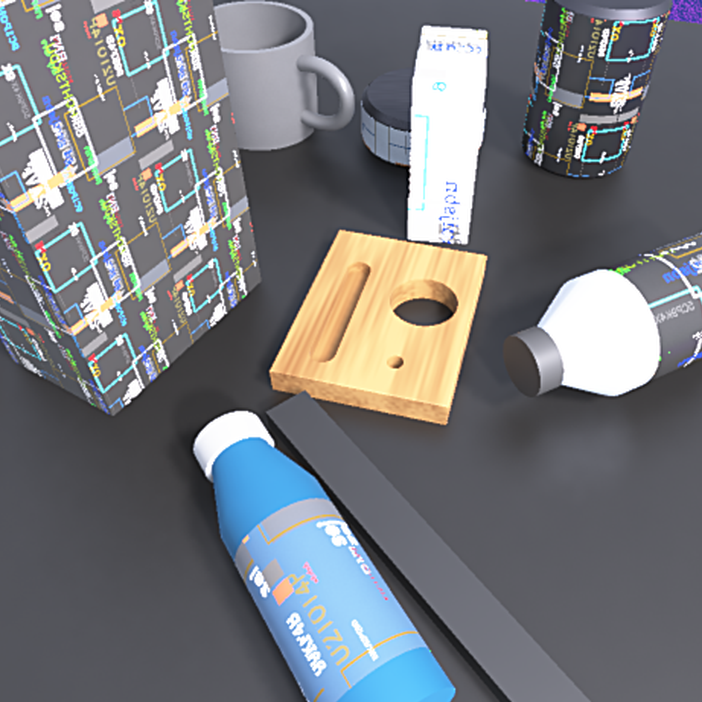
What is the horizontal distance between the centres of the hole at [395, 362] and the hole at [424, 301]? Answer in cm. 4.5
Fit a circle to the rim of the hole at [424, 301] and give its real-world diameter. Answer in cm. 3.6
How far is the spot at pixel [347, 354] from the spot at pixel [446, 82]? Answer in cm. 14.4
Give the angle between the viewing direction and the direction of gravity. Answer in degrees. 43
